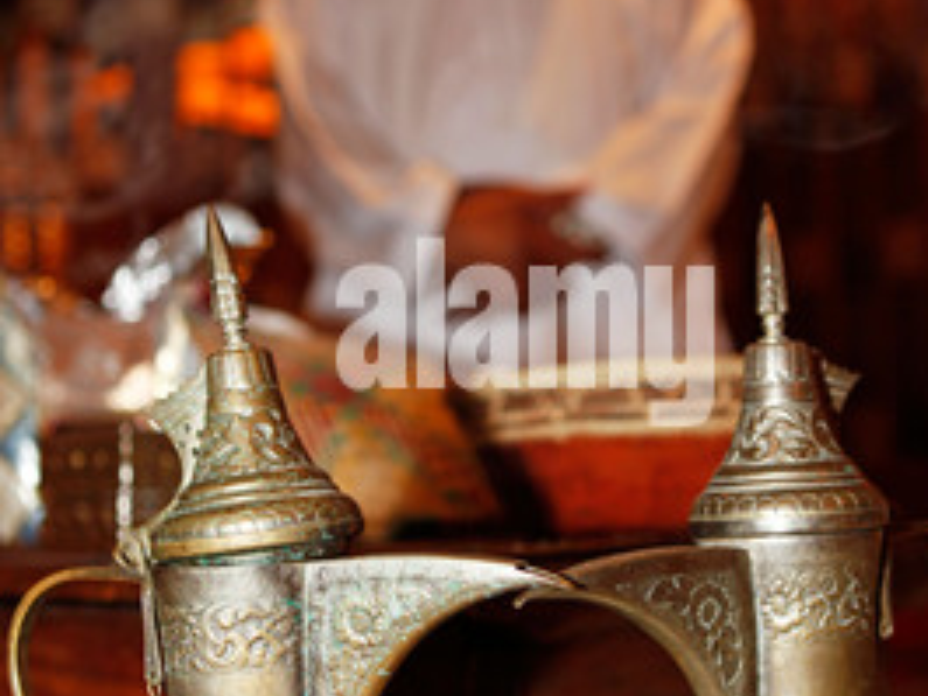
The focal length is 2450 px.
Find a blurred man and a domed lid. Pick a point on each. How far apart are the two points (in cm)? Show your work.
Blurred man: pixel (502, 19), depth ≈ 305.0 cm
Domed lid: pixel (243, 456), depth ≈ 79.7 cm
Gap in the image plane ≈ 47.4 cm
Depth gap = 305.0 - 79.7 = 225.3 cm
Straight-line distance = √(gap in the image plane² + depth gap²) = √(47.4² + 225.3²) = 230.2 cm
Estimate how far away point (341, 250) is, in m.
2.94
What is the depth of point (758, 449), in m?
0.83
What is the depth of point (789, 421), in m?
0.84
